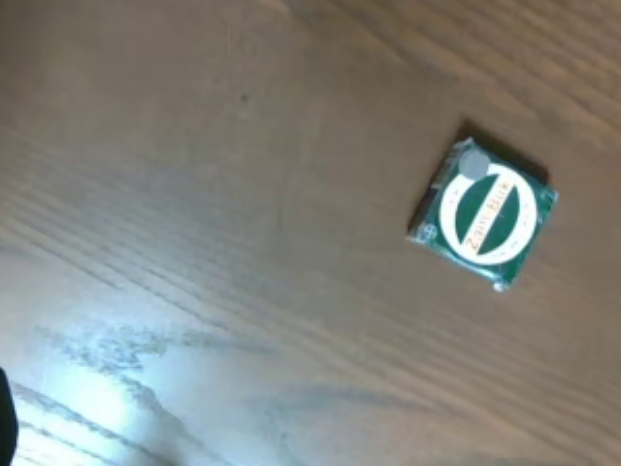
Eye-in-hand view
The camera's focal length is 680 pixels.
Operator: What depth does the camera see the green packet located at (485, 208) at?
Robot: approx. 37.7cm
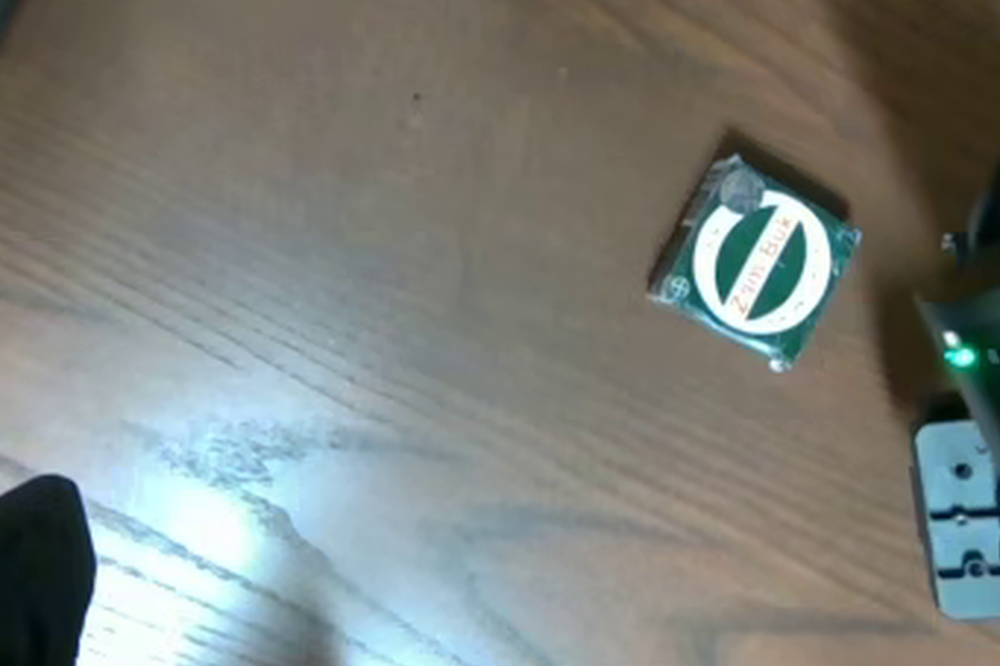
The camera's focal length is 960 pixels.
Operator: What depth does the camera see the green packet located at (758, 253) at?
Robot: approx. 37.7cm
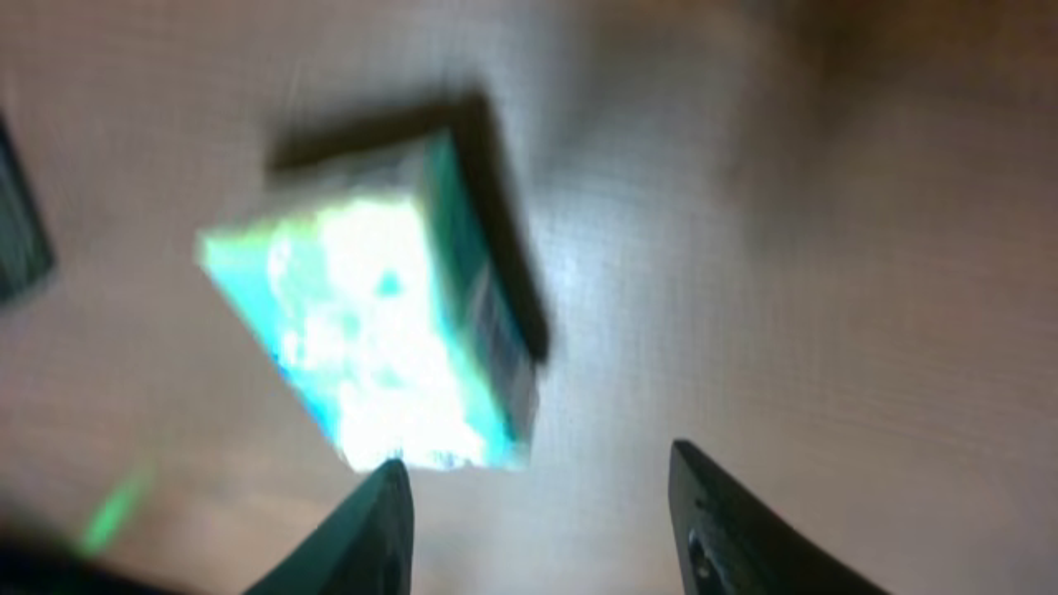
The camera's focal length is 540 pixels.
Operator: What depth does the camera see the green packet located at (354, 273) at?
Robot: approx. 10.1cm
